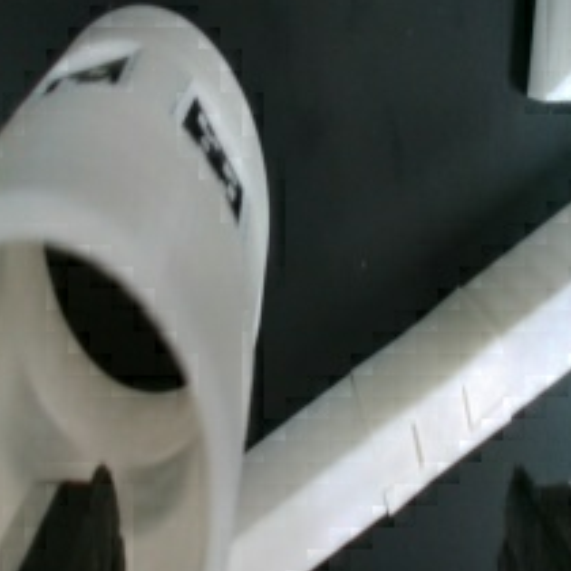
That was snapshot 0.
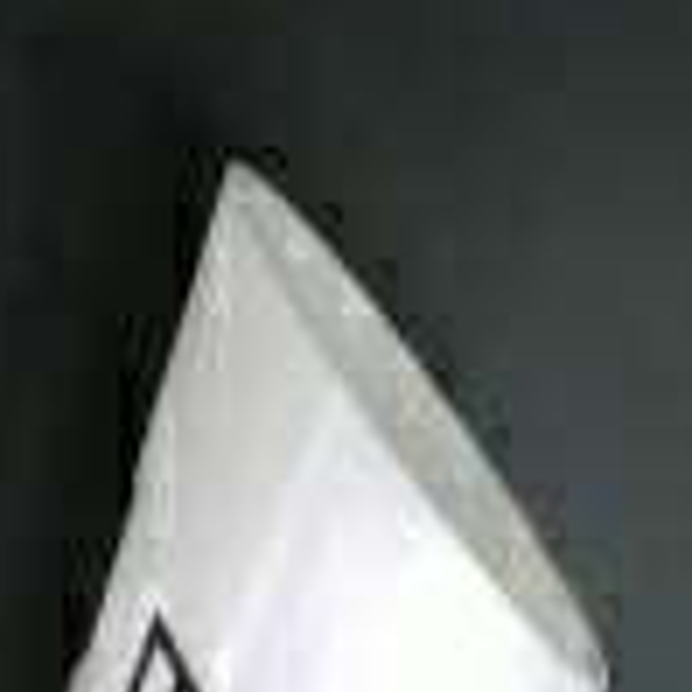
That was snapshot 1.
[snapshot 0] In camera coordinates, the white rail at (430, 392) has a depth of 15.9 cm.
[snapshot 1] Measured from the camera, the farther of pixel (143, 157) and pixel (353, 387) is pixel (143, 157).
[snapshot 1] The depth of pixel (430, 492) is 16.8 cm.
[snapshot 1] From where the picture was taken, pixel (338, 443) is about 16.9 cm away.
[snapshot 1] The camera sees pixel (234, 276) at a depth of 18.3 cm.
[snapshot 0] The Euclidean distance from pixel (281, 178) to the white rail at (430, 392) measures 7.2 cm.
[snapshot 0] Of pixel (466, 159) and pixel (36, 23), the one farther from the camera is pixel (466, 159).
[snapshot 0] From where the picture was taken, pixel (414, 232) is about 17.7 cm away.
